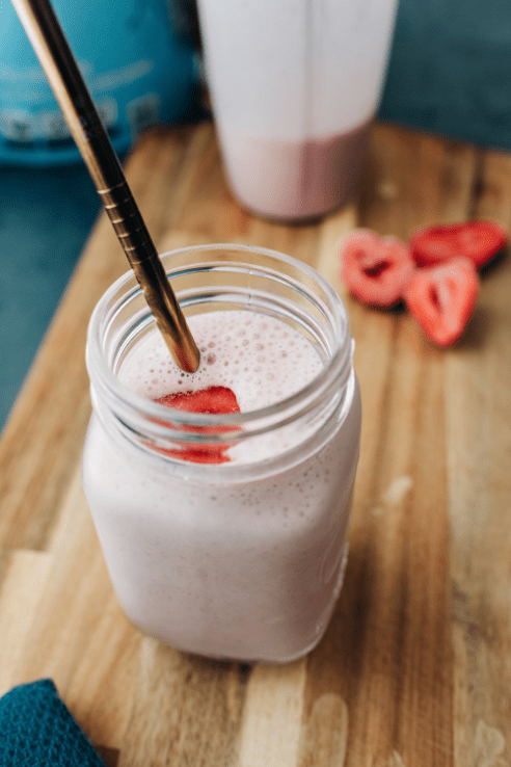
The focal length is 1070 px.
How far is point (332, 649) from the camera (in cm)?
33.5
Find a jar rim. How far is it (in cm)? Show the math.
Pixel: (213, 420)
Edges: (86, 351), (352, 345)
Apparent span = √((352 − 86)² + (351 − 345)²) = 266 px
True span ≈ 6.5 cm
Depth = focal length × true span ÷ apparent span = 1070 × 6.5 ÷ 266 = 26.1 cm
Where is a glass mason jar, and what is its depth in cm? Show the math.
Pixel: (244, 503)
Edges: (222, 244), (232, 659)
Apparent span = √((232 − 222)² + (659 − 244)²) = 415 px
True span ≈ 10.8 cm
Depth = focal length × true span ÷ apparent span = 1070 × 10.8 ÷ 415 = 27.8 cm
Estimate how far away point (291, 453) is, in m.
0.264
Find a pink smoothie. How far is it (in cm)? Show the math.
Pixel: (223, 513)
Edges: (223, 657), (239, 311)
Apparent span = √((239 − 223)² + (657 − 311)²) = 346 px
True span ≈ 9.2 cm
Depth = focal length × true span ÷ apparent span = 1070 × 9.2 ÷ 346 = 28.5 cm
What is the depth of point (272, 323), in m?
0.304
